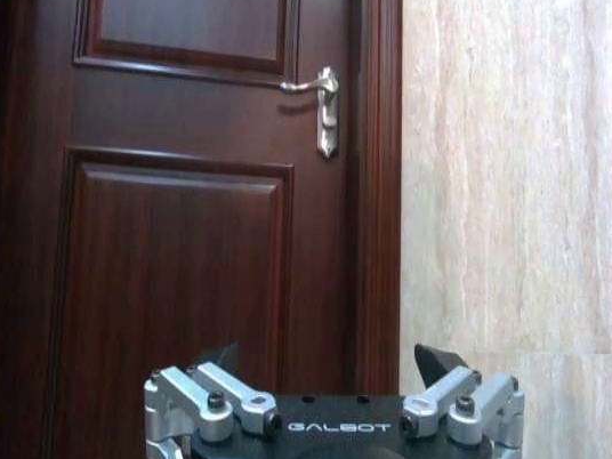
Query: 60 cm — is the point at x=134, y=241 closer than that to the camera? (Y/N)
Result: N
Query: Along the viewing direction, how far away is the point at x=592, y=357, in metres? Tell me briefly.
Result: Looking through the camera, the point at x=592, y=357 is about 0.716 m away.
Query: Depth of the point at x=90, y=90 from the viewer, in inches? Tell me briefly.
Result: The camera sees the point at x=90, y=90 at a depth of 29.0 in.
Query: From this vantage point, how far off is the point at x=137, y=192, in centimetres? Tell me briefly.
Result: The depth of the point at x=137, y=192 is 73.6 cm.
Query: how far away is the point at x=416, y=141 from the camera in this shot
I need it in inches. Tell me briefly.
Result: The depth of the point at x=416, y=141 is 28.1 in.
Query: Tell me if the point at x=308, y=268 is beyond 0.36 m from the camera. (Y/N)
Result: Y
